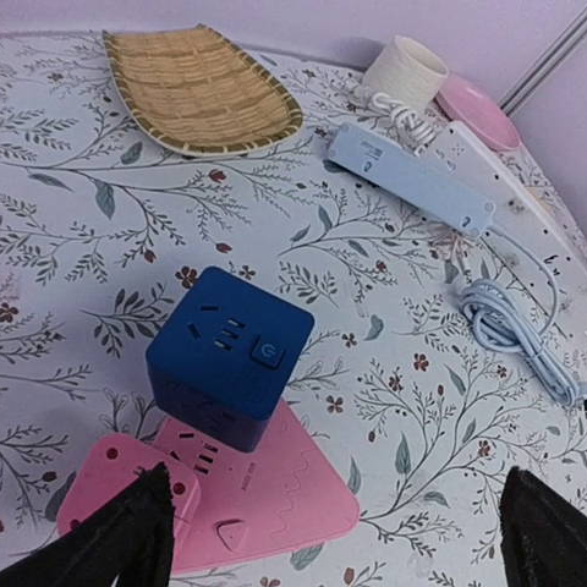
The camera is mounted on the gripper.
Operator: Ranked by vertical place in the image, with rank 1 nearest the top edge, which of the blue cube @ (231,368) or the pink triangular socket has the lower-numbered rank?
Robot: the blue cube
Operator: In top-left-origin pixel coordinates, would checking whether the y of the pink triangular socket is below the y of the blue cube @ (231,368) numerically return true?
Robot: no
